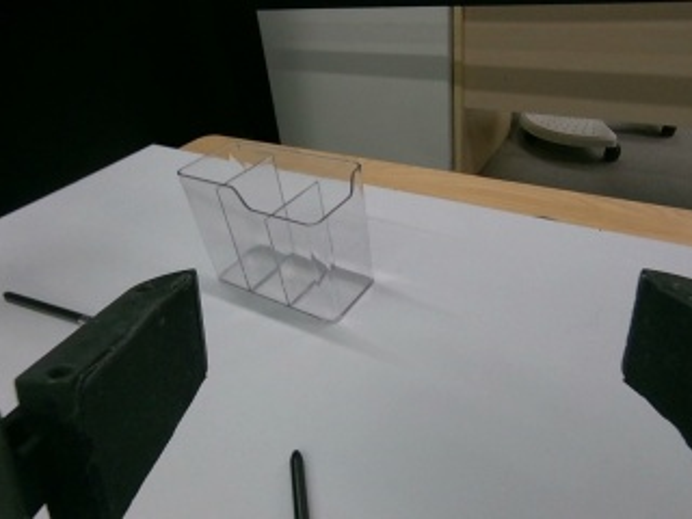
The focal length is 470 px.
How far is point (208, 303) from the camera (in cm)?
37.7
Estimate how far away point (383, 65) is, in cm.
155.0
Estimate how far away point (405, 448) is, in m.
0.259
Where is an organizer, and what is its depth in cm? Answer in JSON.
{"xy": [280, 232], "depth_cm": 31.4}
